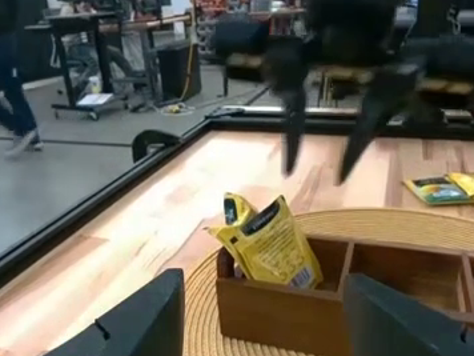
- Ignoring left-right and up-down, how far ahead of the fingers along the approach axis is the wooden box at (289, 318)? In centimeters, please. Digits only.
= 14.8
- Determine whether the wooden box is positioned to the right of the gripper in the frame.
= Yes.
